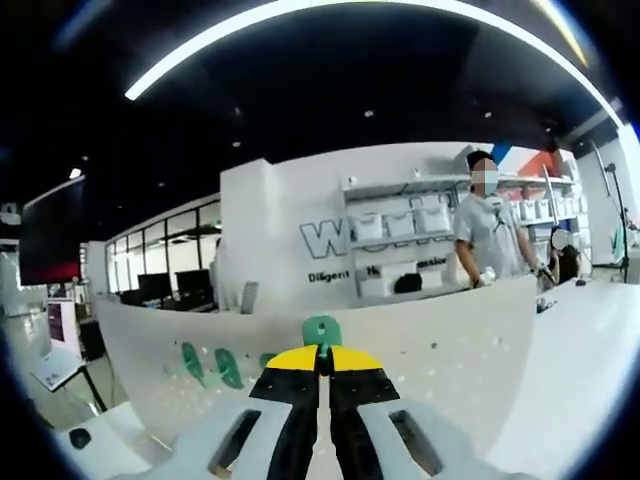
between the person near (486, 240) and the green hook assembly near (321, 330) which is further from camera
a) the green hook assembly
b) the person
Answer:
b)
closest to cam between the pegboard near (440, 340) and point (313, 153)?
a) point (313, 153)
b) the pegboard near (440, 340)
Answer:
b)
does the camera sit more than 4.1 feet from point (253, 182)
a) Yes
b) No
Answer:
a)
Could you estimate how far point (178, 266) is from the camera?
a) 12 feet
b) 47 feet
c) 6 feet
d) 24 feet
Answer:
a)
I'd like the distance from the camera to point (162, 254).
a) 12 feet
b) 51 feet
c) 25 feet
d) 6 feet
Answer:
a)
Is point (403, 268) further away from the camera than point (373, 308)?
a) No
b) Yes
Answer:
b)
